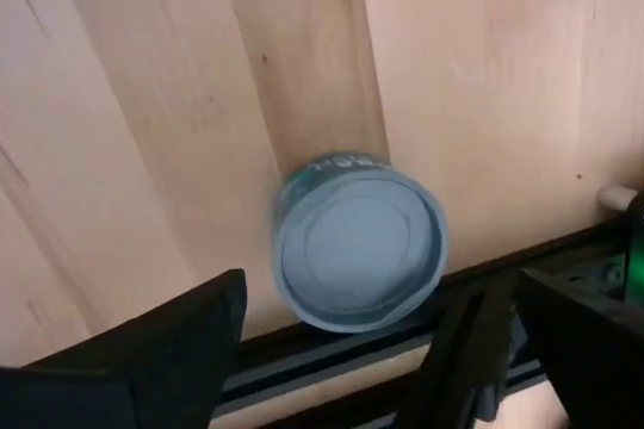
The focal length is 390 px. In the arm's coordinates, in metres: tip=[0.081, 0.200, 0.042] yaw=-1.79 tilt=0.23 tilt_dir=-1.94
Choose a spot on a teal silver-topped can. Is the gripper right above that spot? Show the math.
Teal silver-topped can: at (359, 243)
Where the gripper would land: (364, 243)
Offset right in the picture ≈ -0.002 m
Offset up in the picture ≈ 0.000 m
Picture right, in the arm's axes = (cos(yaw), sin(yaw)) = (cos(-1.79), sin(-1.79)) = (-0.217, -0.976)
Picture up, in the arm's axes = (-sin(yaw), cos(yaw)) = (0.976, -0.217)
Move = offset right × picture right + offset up × picture up = -0.002 × (-0.217, -0.976) + 0.000 × (0.976, -0.217) = (0.000, 0.002) m
Goal = tip + move = (0.081, 0.200) + (0.000, 0.002) = (0.081, 0.202) m
Distance to move = √(0.000² + 0.002²) = 0.002 m
Lined up (within 0.02 m)? 0.002 < 0.02, so yes
